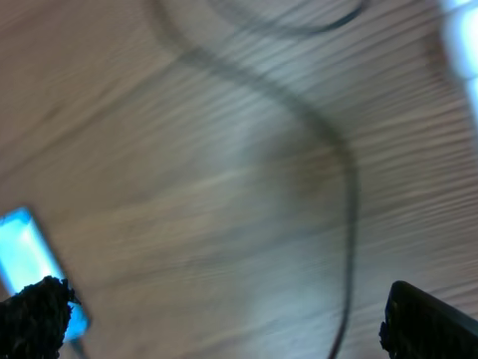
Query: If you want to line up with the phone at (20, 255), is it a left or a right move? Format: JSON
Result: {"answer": "left"}
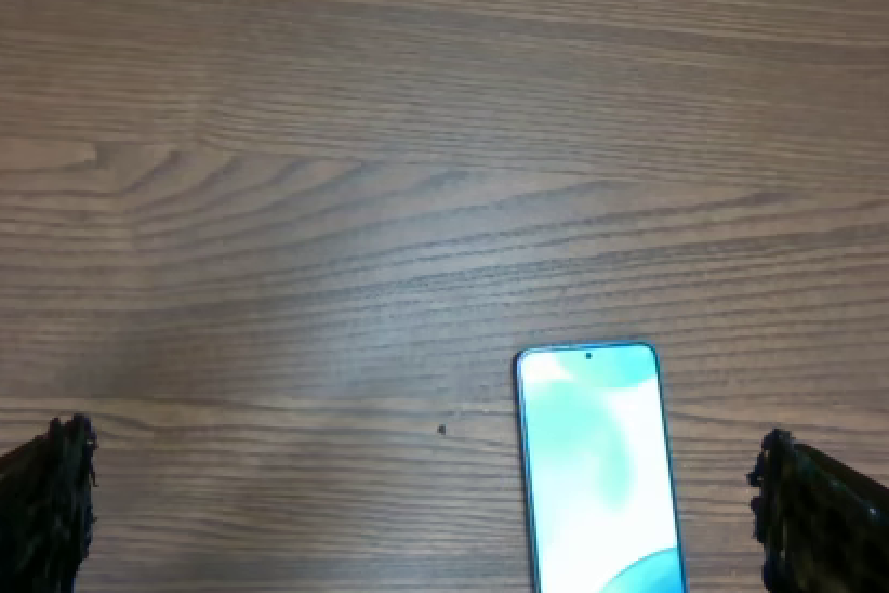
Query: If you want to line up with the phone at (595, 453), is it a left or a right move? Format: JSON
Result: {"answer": "right"}
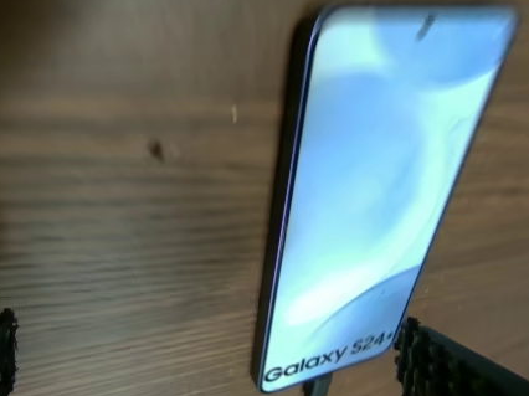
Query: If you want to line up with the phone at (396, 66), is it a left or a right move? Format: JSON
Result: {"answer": "right"}
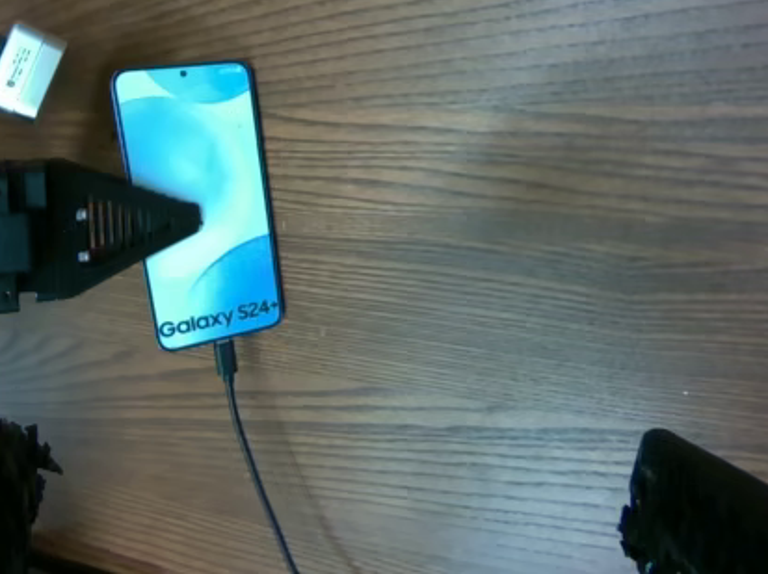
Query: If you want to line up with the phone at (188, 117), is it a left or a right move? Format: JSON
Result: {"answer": "left"}
